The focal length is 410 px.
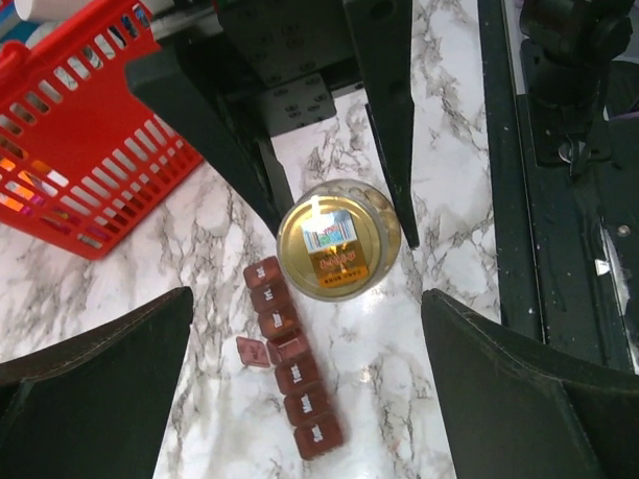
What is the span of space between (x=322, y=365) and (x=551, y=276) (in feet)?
0.765

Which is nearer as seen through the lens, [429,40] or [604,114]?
[604,114]

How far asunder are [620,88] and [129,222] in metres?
0.608

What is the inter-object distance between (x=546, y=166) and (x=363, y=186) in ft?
1.118

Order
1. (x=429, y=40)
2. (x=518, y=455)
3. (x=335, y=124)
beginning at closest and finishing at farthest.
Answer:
(x=518, y=455), (x=335, y=124), (x=429, y=40)

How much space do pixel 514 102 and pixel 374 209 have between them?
1.422 ft

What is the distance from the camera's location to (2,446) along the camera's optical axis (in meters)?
0.062

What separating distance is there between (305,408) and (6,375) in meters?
0.305

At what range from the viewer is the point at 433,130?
1.628 feet

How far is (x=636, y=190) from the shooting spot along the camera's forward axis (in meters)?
0.392

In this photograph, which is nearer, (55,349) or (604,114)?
(55,349)

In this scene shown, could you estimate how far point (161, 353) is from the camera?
12.2 cm

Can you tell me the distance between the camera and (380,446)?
34.4cm

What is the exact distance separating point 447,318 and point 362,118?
45.4 cm

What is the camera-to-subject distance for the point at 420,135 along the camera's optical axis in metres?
0.499

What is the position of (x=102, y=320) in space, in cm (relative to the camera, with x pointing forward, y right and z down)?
(48.3, -25.7, 9.7)

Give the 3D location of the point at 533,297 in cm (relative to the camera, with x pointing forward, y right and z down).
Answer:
(37.4, 19.8, 5.4)

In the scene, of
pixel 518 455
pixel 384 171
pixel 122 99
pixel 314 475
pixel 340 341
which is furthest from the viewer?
pixel 122 99

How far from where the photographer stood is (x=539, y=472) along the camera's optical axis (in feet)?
0.230

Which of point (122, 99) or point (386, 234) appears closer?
point (386, 234)

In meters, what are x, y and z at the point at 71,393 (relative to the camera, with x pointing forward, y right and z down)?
(0.079, -0.048, 0.030)

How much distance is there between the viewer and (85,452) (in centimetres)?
8.3

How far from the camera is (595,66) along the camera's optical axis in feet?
1.293
